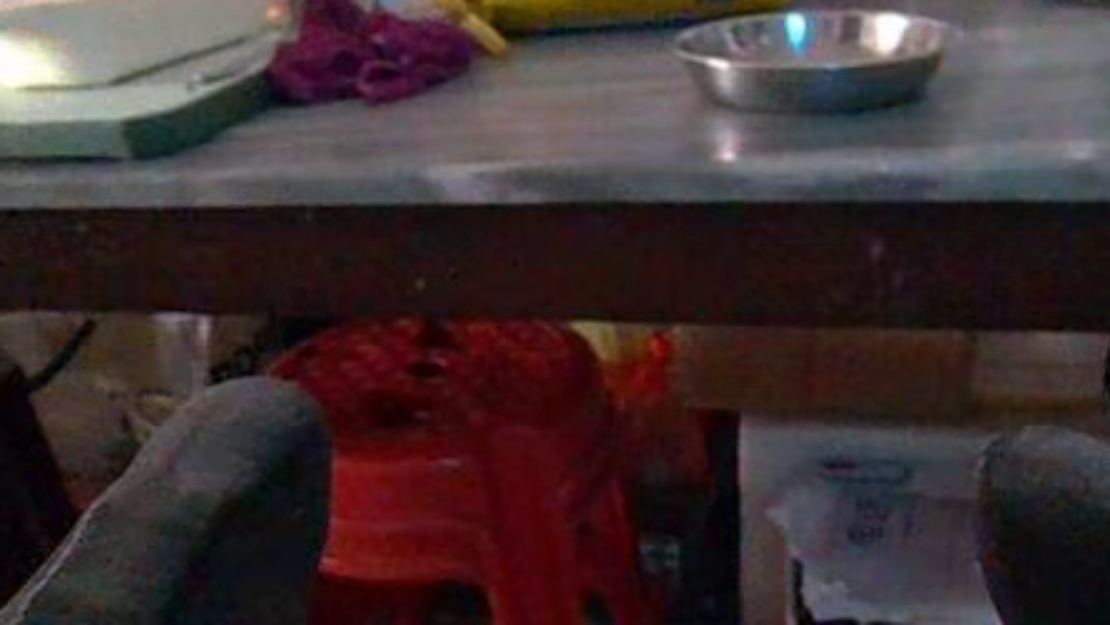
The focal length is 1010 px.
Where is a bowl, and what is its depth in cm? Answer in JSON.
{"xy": [747, 68], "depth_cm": 50.8}
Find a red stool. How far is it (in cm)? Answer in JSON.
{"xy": [476, 471], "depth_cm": 73.6}
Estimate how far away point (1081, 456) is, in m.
0.087
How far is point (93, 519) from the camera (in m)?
0.073
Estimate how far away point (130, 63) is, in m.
0.628
